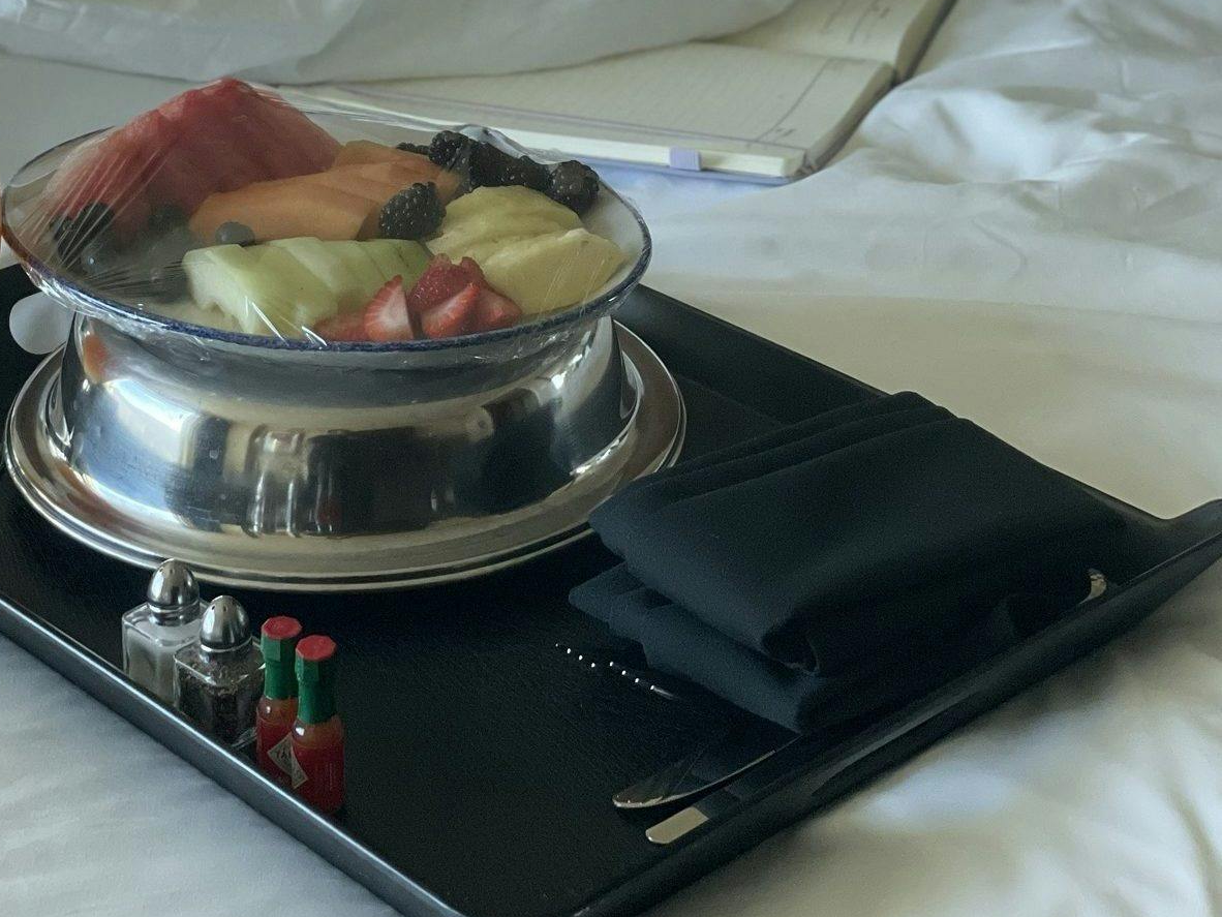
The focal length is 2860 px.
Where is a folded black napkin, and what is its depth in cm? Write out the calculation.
Location: (845, 556)
Edge pixels: (572, 598), (1118, 519)
Apparent size = √((1118 - 572)² + (598 - 519)²) = 552 px
True size ≈ 16.4 cm
Distance = focal length × true size / apparent size = 2860 × 16.4 / 552 = 85.0 cm
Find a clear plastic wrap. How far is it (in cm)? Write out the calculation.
Location: (317, 231)
Edge pixels: (3, 208), (646, 254)
Apparent size = √((646 - 3)² + (254 - 208)²) = 645 px
True size ≈ 20.9 cm
Distance = focal length × true size / apparent size = 2860 × 20.9 / 645 = 92.7 cm
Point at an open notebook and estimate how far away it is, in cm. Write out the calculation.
Location: (716, 80)
Edge pixels: (314, 98), (943, 16)
Apparent size = √((943 - 314)² + (98 - 16)²) = 634 px
True size ≈ 30.6 cm
Distance = focal length × true size / apparent size = 2860 × 30.6 / 634 = 138.0 cm
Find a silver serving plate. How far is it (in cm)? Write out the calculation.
Location: (335, 465)
Edge pixels: (11, 470), (677, 452)
Apparent size = √((677 - 11)² + (470 - 452)²) = 666 px
True size ≈ 21.3 cm
Distance = focal length × true size / apparent size = 2860 × 21.3 / 666 = 91.5 cm
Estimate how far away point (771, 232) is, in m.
1.205
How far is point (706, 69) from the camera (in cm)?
141.2
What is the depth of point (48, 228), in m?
0.954
